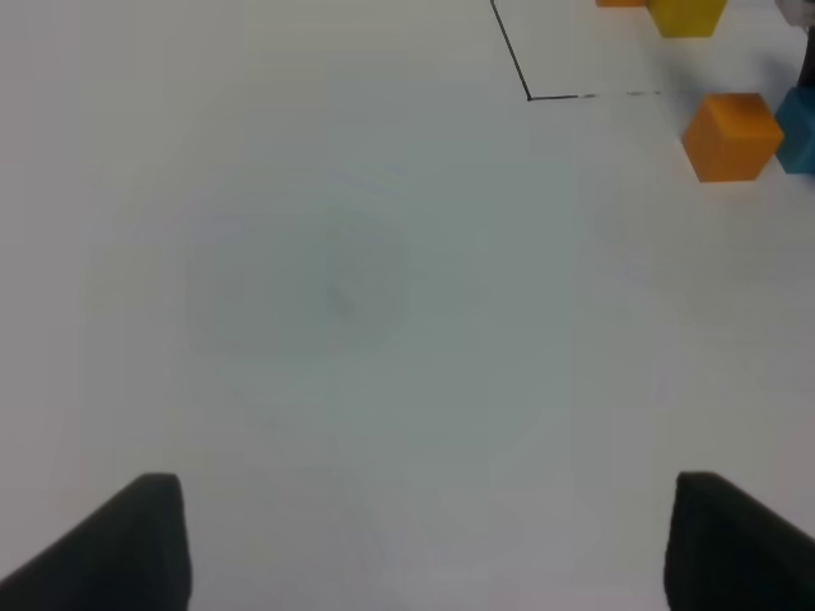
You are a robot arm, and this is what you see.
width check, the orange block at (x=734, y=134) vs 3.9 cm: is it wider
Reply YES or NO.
YES.
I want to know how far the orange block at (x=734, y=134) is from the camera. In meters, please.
About 0.467 m from the camera.
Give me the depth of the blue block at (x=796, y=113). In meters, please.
I'd say 0.486 m.
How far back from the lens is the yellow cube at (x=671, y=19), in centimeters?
I'd estimate 58.0 cm.
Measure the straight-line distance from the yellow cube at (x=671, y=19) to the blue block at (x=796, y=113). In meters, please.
It's about 0.141 m.
